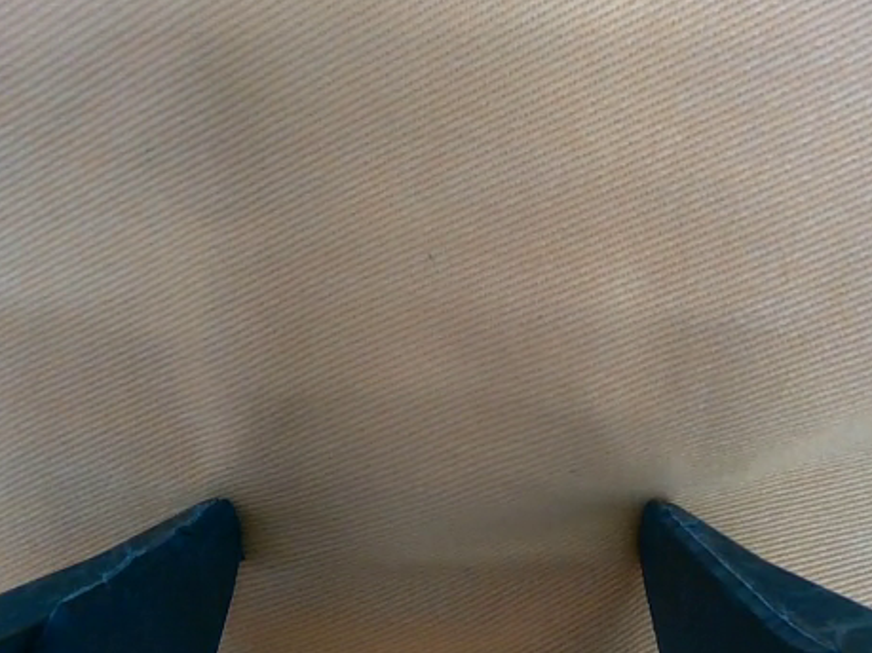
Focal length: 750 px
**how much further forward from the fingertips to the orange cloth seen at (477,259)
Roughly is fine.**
Approximately 3 centimeters

